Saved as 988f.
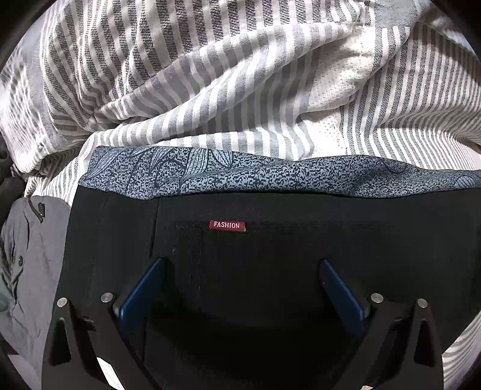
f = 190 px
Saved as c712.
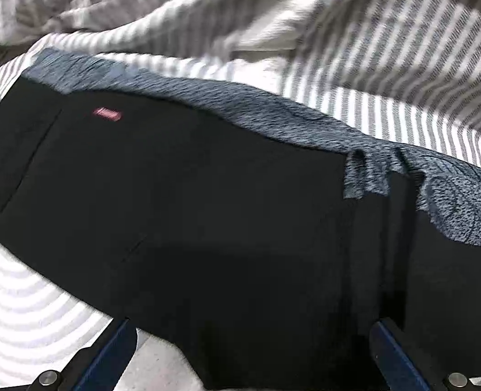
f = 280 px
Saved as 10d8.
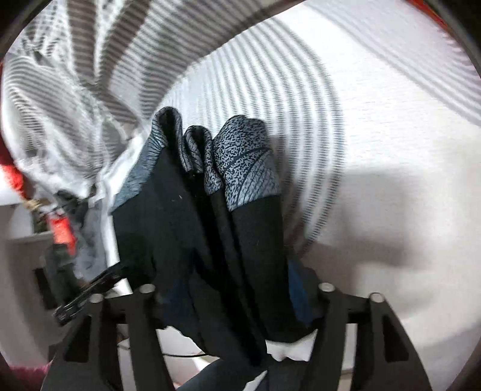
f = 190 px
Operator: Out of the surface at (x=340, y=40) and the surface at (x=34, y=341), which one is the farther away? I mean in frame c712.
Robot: Depth comparison of the surface at (x=340, y=40) and the surface at (x=34, y=341): the farther is the surface at (x=340, y=40).
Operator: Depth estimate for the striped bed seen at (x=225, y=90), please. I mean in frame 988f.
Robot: The striped bed seen at (x=225, y=90) sits 139 millimetres from the camera.
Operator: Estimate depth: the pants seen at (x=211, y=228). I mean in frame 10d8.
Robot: Along the camera's viewing axis, the pants seen at (x=211, y=228) is 103 millimetres out.
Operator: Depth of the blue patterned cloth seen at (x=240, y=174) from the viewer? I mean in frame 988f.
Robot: The camera sees the blue patterned cloth seen at (x=240, y=174) at a depth of 141 millimetres.
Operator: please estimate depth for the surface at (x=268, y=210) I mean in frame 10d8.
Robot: The surface at (x=268, y=210) is at a depth of 95 millimetres.
